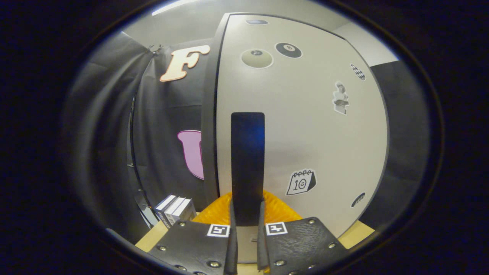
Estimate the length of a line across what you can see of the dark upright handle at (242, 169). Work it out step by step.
Physical size ~ 2.9 cm
Edges: (231, 169), (264, 169)
Size in pixels = 264 - 231 = 33 px
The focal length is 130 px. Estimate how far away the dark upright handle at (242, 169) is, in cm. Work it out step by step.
Depth = focal length * physical size / size in pixels = 130 * 2.9 / 33 = 11.4 cm
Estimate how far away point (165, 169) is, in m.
0.504
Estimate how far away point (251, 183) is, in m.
0.109
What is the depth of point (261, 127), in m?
0.104
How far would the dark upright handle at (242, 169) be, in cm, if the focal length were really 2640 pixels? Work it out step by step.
Depth = focal length * physical size / size in pixels = 2640 * 2.9 / 33 = 232.0 cm
